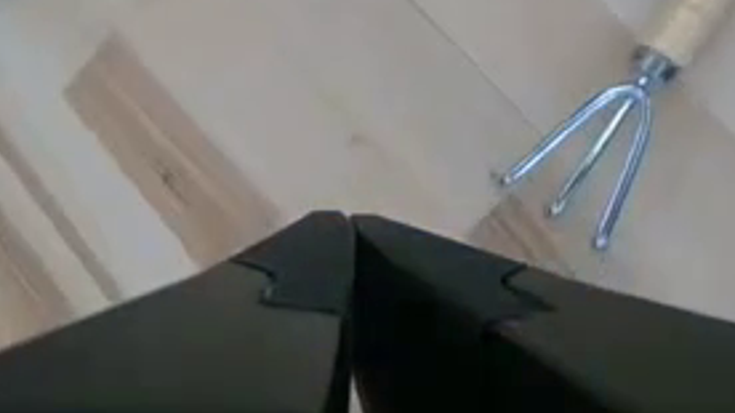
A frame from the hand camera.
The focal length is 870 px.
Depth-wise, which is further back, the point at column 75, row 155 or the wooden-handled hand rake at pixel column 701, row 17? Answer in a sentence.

Checking the point at column 75, row 155 against the wooden-handled hand rake at pixel column 701, row 17, the farther from the camera turns out to be the point at column 75, row 155.

